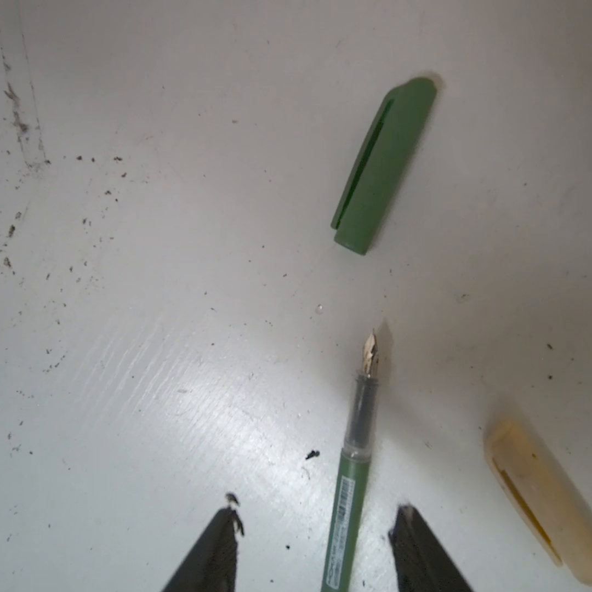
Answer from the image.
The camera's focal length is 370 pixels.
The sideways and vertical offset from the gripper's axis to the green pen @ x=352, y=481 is 0.6 inches to the right and 1.0 inches down.
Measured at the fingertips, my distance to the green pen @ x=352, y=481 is 1.9 inches.
